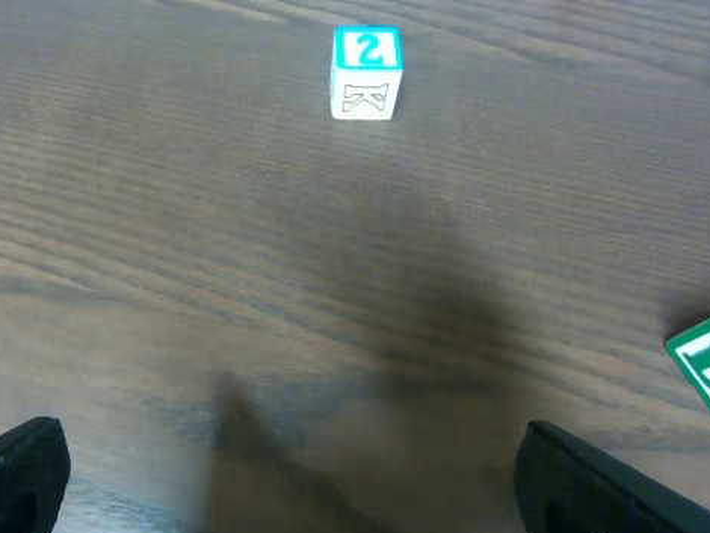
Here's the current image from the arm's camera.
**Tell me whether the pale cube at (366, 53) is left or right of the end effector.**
Right.

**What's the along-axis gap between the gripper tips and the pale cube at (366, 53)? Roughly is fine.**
Roughly 17 centimeters.

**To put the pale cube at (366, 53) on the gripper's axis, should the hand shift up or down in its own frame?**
Up.

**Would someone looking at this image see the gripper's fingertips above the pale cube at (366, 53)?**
No.

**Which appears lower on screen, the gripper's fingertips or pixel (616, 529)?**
Pixel (616, 529).

